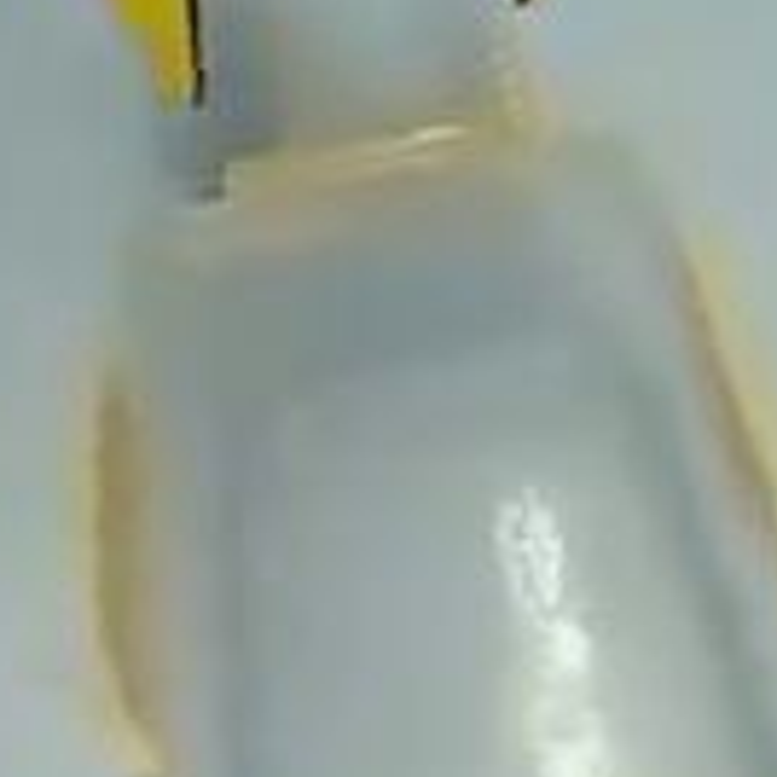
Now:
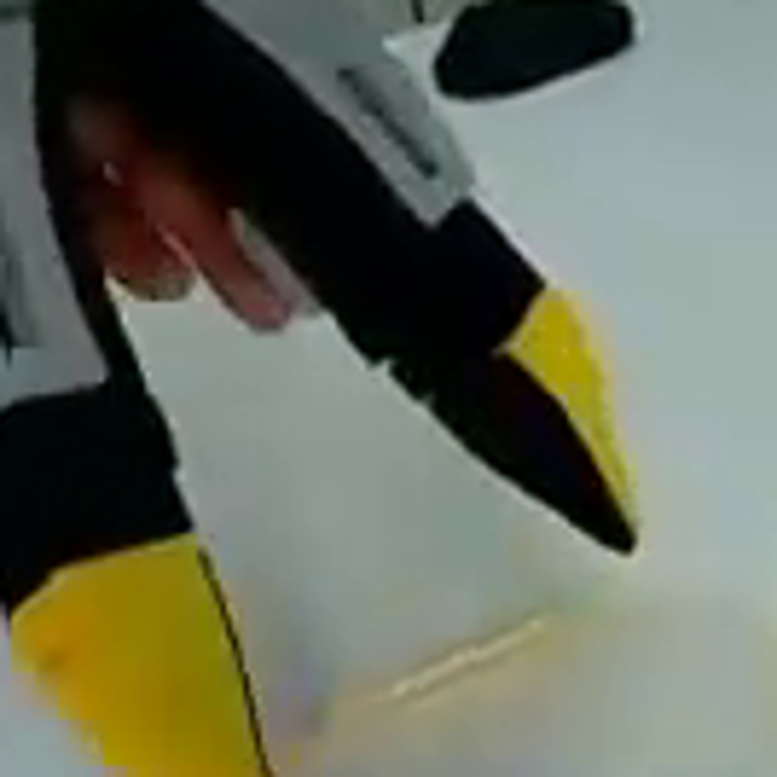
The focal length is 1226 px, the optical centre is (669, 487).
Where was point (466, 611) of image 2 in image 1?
[367, 137]
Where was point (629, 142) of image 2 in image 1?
out of view
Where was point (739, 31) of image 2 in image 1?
out of view
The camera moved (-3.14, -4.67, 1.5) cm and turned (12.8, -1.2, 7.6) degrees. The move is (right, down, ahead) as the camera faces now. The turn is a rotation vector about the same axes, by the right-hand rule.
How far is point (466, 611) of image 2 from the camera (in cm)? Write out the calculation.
Same point in image 1: (367, 137)
Lens distortion: too large to triangulate
Depth ≈ 33.5 cm
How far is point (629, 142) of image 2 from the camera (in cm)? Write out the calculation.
Same point in image 1: out of view, so can't triangulate
Depth ≈ 51.2 cm
